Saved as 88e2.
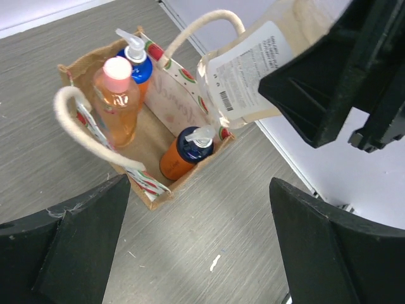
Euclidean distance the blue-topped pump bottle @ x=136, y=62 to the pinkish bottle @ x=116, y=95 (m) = 0.065
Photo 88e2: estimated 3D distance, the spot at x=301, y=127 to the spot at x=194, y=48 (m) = 0.476
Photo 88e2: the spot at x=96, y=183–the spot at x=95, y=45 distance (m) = 0.278
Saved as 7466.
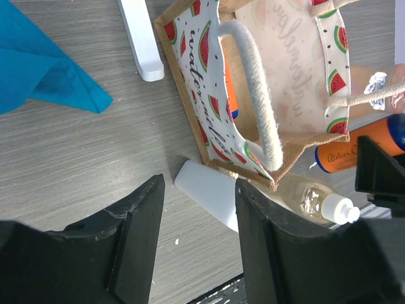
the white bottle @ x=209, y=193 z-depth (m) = 0.275
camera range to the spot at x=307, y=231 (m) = 0.070
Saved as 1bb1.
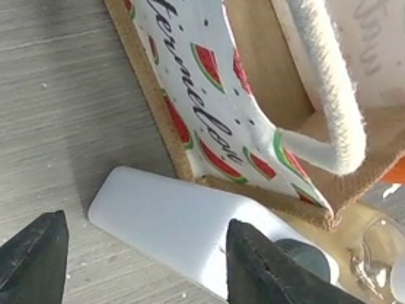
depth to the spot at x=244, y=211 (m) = 0.262
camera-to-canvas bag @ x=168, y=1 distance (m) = 0.300
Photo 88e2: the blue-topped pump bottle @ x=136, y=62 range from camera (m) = 0.330
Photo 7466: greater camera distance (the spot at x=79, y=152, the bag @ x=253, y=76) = spot at x=79, y=152
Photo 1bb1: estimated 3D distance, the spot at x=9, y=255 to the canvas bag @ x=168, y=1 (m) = 0.217
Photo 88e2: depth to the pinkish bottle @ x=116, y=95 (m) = 0.294
